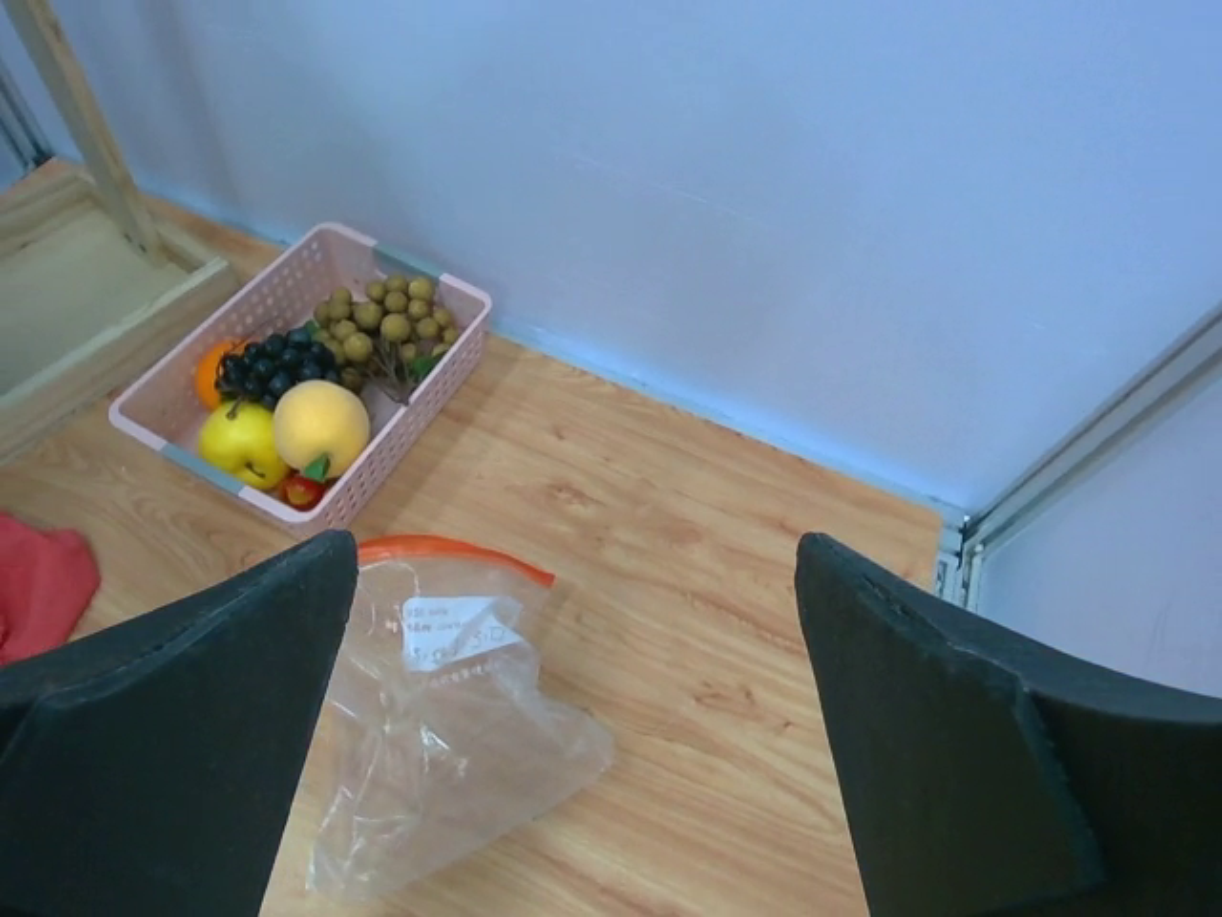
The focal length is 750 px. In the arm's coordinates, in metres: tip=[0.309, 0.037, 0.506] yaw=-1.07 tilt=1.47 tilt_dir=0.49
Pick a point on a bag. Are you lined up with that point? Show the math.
Bag: pixel (455, 753)
Going straight down, the gripper lands at: (502, 841)
Gap right in the picture ≈ -0.038 m
Gap up in the picture ≈ 0.052 m
Picture right, in the arm's axes = (cos(yaw), sin(yaw)) = (cos(-1.07), sin(-1.07)) = (0.480, -0.877)
Picture up, in the arm's axes = (-sin(yaw), cos(yaw)) = (0.877, 0.480)
Move = gap right · picture right + gap up · picture up = -0.038 · (0.480, -0.877) + 0.052 · (0.877, 0.480) = (0.027, 0.058) m
Target = tip + move = (0.309, 0.037) + (0.027, 0.058) = (0.336, 0.095) m
Distance to move = √(0.027² + 0.058²) = 0.064 m
Lined up (within 0.02 m)? 0.064 ≥ 0.02, so no
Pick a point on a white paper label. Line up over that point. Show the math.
White paper label: pixel (447, 629)
Going straight down, the gripper lands at: (502, 841)
Gap right in the picture ≈ -0.051 m
Gap up in the picture ≈ 0.129 m
Picture right, in the arm's axes = (cos(yaw), sin(yaw)) = (cos(-1.07), sin(-1.07)) = (0.480, -0.877)
Picture up, in the arm's axes = (-sin(yaw), cos(yaw)) = (0.877, 0.480)
Move = gap right · picture right + gap up · picture up = -0.051 · (0.480, -0.877) + 0.129 · (0.877, 0.480) = (0.089, 0.107) m
Target = tip + move = (0.309, 0.037) + (0.089, 0.107) = (0.398, 0.144) m
Distance to move = √(0.089² + 0.107²) = 0.139 m
Lined up before moving (within 0.02 m)? 0.139 ≥ 0.02, so no
